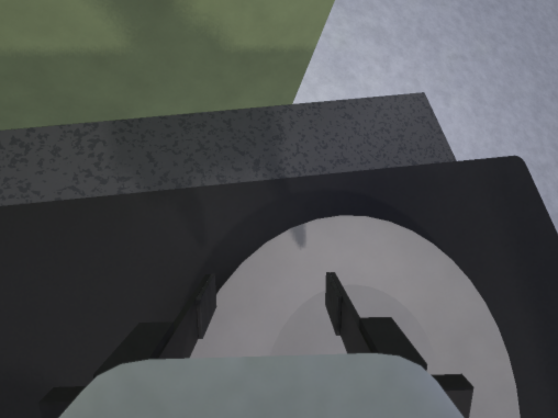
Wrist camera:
Operator: How far would the fingers have to move in a straight line to touch the plate at (377,285), in m? A rough figure will do.
Robot: 0.11m
Operator: Distance, please: fingertips to pixel (41,201). (in m) A rough figure will do.
Robot: 0.17m
